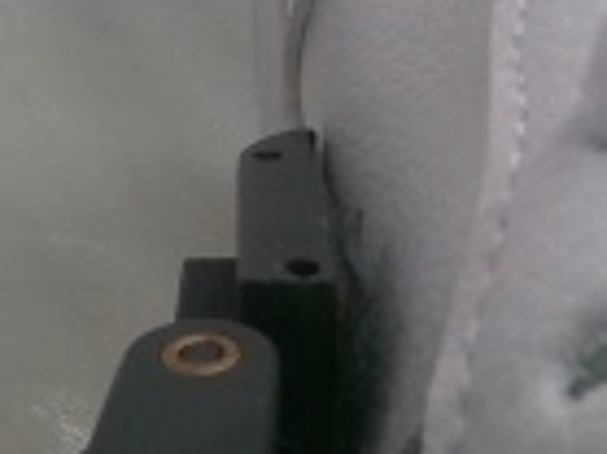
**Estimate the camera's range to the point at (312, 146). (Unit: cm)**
Its depth is about 11.5 cm.

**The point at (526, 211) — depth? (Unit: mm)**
That's 71 mm.

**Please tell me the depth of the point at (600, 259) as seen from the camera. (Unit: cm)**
About 6.6 cm.

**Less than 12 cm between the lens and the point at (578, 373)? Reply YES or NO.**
YES

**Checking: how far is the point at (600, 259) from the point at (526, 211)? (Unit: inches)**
The distance is about 0.3 in.

